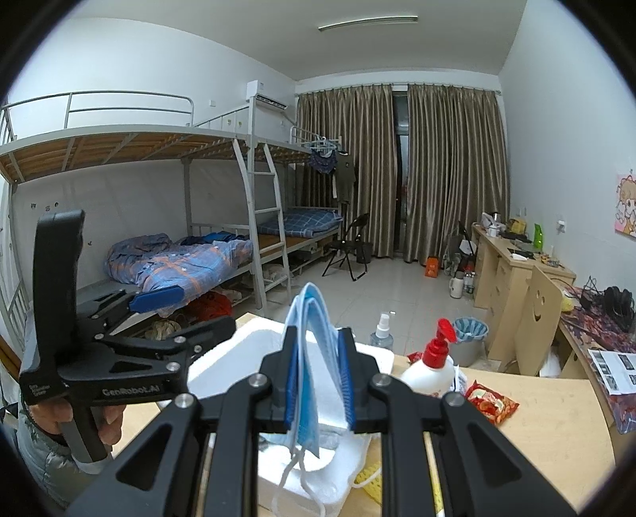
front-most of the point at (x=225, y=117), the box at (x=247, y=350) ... The box at (x=247, y=350)
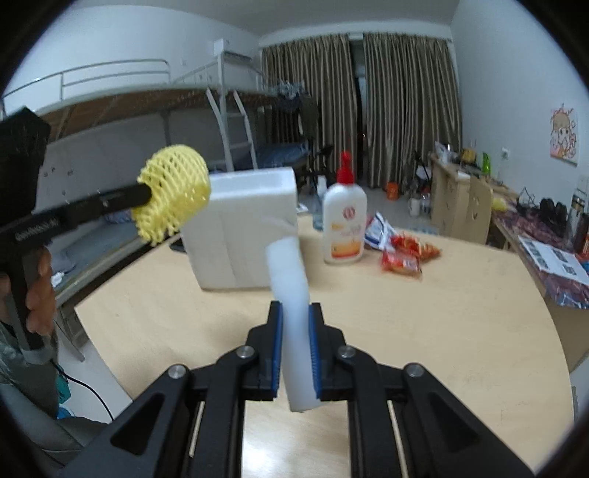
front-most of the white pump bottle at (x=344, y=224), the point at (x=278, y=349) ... The point at (x=278, y=349)
